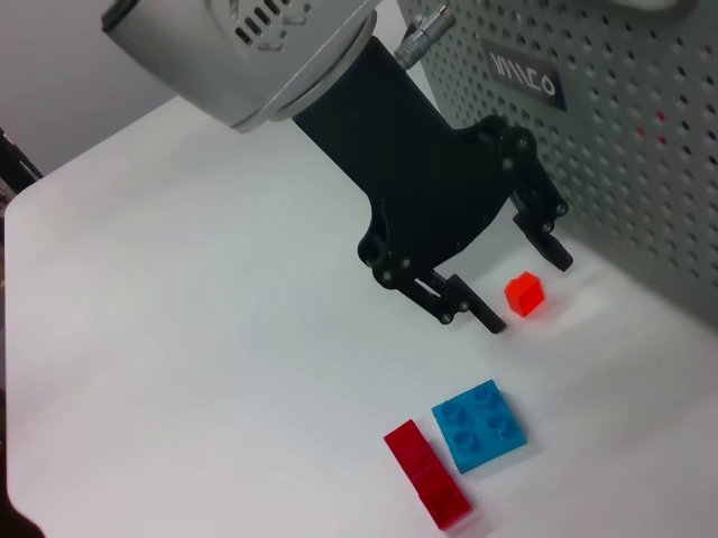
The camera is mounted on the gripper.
Operator: After turning this image 90 degrees to the left, is the blue block at 479,426 in the bottom or top half?
Robot: top
Operator: In a y-up frame laid over the photo, is the y component of the offset vector from the blue block at 479,426 toward the small red block at 524,291 negative or positive?
Robot: positive
Operator: A slot cut to match the width of the blue block at 479,426 is used for the small red block at 524,291. Is the slot too wide or too narrow for it?
Robot: too wide
